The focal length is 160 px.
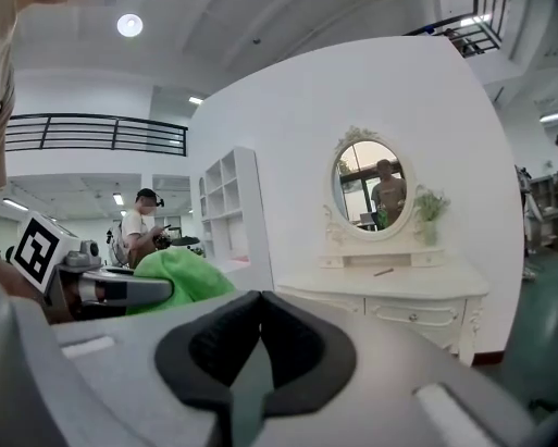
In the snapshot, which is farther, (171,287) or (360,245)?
(360,245)

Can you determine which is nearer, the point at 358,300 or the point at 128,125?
the point at 358,300

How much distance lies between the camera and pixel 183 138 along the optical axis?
10.068ft

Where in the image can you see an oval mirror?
(371, 185)

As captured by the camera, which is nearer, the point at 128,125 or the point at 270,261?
the point at 270,261

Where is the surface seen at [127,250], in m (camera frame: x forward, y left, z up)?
(1.048, 1.258, -0.260)

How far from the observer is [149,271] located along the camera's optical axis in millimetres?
167

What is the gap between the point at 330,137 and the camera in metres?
1.106

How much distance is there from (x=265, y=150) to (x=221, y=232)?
3.896 feet

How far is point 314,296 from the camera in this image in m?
0.820

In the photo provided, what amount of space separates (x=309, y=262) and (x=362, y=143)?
0.982 metres

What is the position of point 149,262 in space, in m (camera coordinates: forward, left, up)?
(0.172, 0.164, -0.054)

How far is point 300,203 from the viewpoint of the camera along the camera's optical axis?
4.446 feet

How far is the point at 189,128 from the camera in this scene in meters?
2.834

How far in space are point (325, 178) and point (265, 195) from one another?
0.670m

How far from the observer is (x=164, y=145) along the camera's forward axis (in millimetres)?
2746

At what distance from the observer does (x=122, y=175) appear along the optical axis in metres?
2.174

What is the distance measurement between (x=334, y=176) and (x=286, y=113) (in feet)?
2.531
